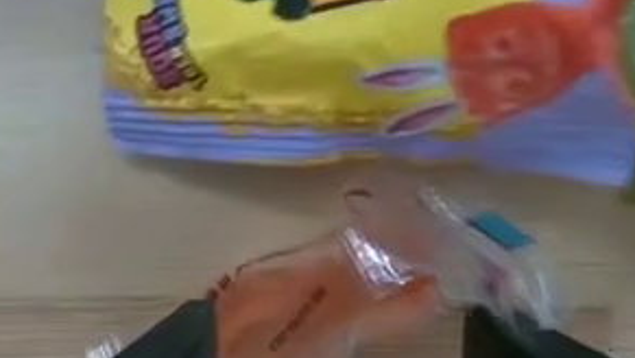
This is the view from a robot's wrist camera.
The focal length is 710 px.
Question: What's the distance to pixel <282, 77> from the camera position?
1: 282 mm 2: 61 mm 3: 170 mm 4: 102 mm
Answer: 4

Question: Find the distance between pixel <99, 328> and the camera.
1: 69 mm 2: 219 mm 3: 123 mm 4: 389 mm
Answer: 3

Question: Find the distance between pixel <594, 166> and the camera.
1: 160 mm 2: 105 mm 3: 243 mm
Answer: 2

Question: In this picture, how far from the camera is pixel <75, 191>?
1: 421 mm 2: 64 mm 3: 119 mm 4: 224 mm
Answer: 3

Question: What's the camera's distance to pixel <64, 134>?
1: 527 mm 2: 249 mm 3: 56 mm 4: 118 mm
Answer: 4

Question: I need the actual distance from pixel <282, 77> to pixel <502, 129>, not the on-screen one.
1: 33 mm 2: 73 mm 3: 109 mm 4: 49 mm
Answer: 1

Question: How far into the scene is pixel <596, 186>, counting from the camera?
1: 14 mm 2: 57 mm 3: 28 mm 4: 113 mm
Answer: 4

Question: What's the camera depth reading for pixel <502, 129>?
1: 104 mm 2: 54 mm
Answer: 1

